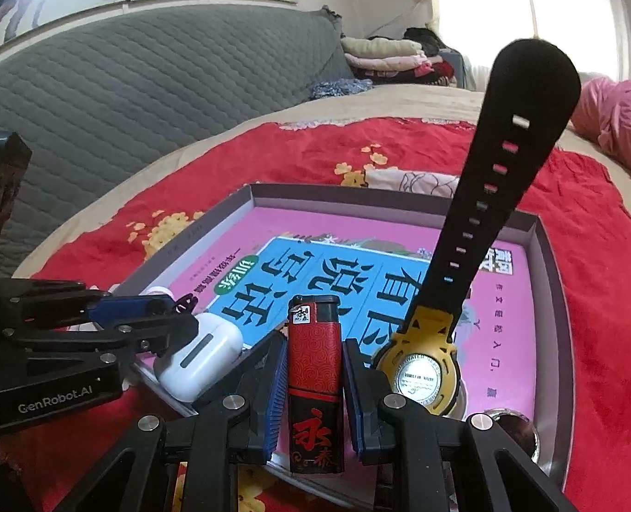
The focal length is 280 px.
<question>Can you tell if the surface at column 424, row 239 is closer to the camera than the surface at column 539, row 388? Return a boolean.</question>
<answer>False</answer>
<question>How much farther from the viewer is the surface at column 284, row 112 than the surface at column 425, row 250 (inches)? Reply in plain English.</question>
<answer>The distance from the camera to the surface at column 284, row 112 minus the distance to the surface at column 425, row 250 comes out to 28.7 inches.</answer>
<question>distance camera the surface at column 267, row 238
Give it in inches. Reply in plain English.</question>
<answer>In camera coordinates, the surface at column 267, row 238 has a depth of 10.6 inches.</answer>
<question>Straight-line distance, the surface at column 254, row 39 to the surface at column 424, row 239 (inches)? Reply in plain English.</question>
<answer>The segment joining the surface at column 254, row 39 and the surface at column 424, row 239 has a length of 47.3 inches.</answer>
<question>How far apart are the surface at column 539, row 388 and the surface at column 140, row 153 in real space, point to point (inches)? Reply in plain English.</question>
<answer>In the real scene, the surface at column 539, row 388 and the surface at column 140, row 153 are separated by 35.6 inches, point to point.</answer>
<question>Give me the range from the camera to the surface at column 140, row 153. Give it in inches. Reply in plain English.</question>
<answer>From the viewpoint of this photo, the surface at column 140, row 153 is 26.0 inches away.</answer>
